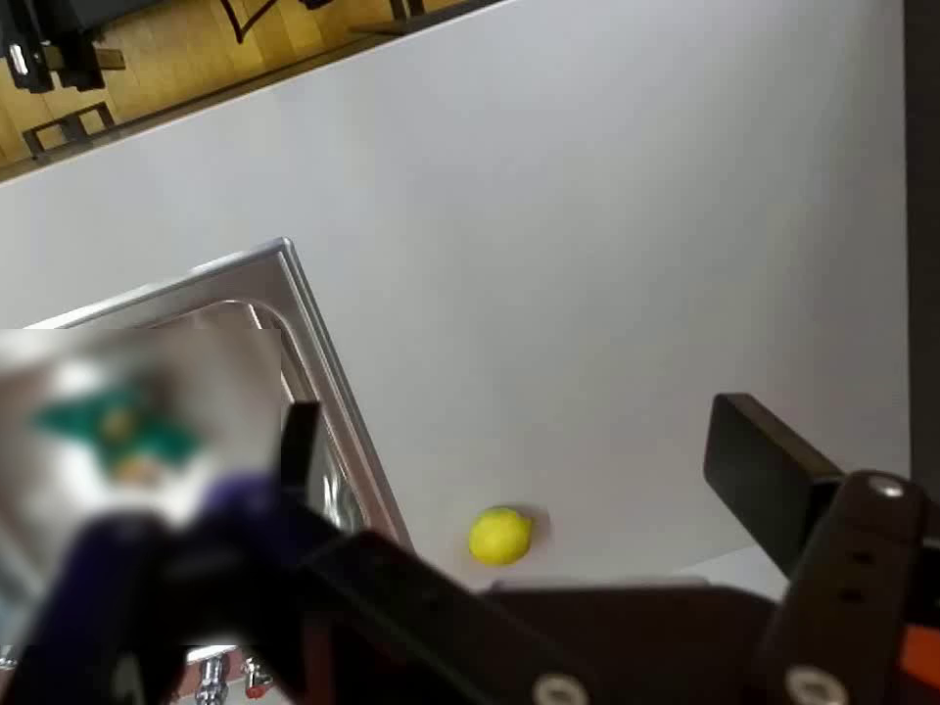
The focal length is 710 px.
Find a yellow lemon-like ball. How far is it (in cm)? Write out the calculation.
Pixel: (501, 536)
Edges: (470, 530), (531, 543)
Size in the image = √((531 − 470)² + (543 − 530)²) = 62 px
Real size ≈ 5.9 cm
Distance from the camera = focal length × real size / size in the image = 710 × 5.9 / 62 = 67.6 cm
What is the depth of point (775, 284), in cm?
64.8
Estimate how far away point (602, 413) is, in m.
0.686
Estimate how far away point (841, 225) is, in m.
0.631
